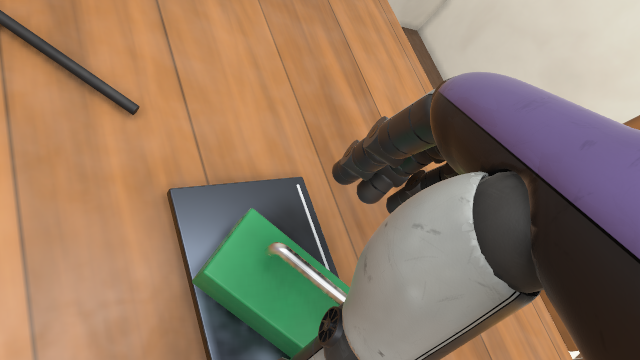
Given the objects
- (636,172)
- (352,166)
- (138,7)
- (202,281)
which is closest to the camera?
(636,172)

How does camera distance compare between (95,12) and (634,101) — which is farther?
(634,101)

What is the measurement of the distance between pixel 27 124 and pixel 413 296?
318 millimetres

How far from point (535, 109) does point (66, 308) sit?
11.63 inches

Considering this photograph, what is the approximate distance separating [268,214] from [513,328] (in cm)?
36.4

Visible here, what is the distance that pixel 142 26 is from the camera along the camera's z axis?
0.405 metres

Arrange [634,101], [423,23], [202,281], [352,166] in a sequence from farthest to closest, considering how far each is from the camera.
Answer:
[423,23]
[634,101]
[352,166]
[202,281]

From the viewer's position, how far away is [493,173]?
13.8 centimetres

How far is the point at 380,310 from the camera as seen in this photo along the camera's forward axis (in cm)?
14.1

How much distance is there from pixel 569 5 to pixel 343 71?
1859 mm

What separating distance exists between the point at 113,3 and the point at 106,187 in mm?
206

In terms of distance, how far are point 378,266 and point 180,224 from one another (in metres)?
0.226

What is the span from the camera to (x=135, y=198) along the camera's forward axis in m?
0.322

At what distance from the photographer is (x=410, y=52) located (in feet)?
2.312

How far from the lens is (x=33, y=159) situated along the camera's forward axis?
0.294m

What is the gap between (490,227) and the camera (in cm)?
11.8

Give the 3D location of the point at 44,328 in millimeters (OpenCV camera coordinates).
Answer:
(-176, 95, 253)

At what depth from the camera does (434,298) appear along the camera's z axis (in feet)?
0.418

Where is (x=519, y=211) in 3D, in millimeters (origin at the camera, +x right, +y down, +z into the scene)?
(58, 9, 115)

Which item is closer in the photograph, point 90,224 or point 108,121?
point 90,224

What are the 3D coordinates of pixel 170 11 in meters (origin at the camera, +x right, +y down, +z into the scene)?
(-0.165, -0.186, 0.436)

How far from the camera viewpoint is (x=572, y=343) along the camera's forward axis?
84.2cm

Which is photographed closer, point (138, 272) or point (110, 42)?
point (138, 272)
